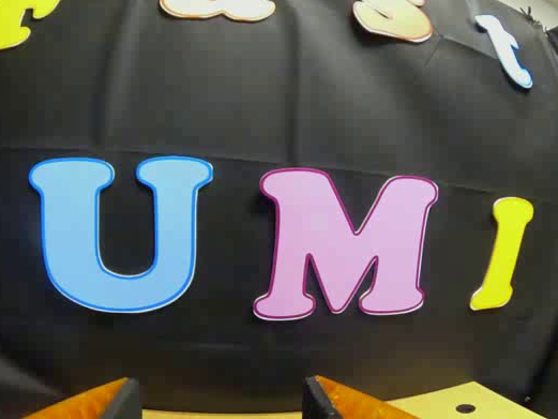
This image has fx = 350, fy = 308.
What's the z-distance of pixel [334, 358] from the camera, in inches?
approx. 25.4 in
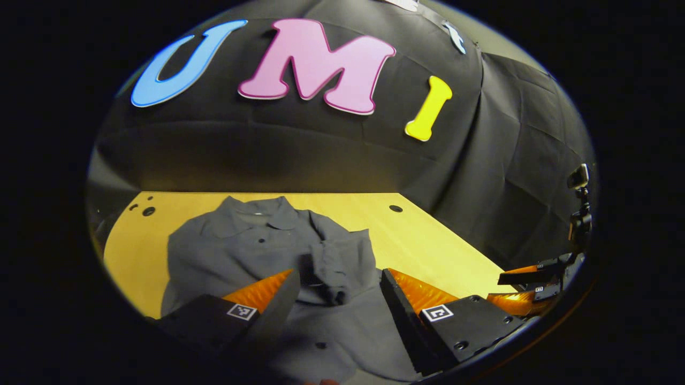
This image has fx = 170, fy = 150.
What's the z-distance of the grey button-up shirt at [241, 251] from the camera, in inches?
approx. 11.1 in
